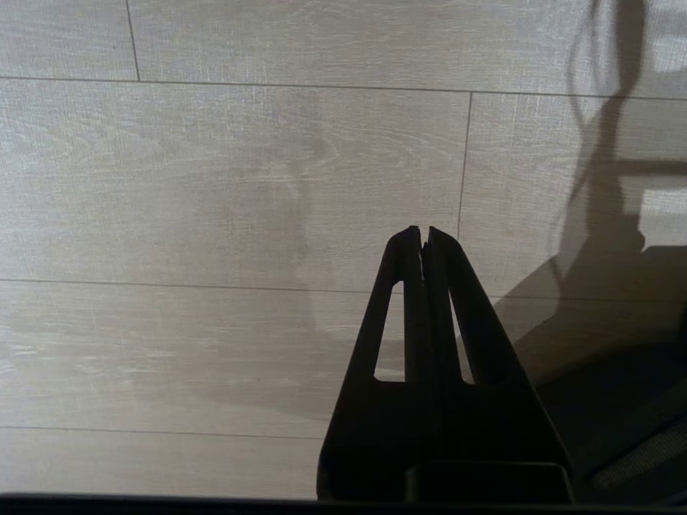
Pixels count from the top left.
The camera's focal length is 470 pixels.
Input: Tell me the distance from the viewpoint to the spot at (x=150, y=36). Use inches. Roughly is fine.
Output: Estimated at 16 in.
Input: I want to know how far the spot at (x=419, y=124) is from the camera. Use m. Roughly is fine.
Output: About 0.40 m from the camera.
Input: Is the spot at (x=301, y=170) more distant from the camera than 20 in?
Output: Nope.
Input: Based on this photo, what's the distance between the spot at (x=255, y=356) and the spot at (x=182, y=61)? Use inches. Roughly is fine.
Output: Best guess: 12 in.
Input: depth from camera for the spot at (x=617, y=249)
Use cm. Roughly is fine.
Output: It's roughly 43 cm from the lens.
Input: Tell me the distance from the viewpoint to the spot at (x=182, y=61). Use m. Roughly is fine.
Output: That's 0.40 m.
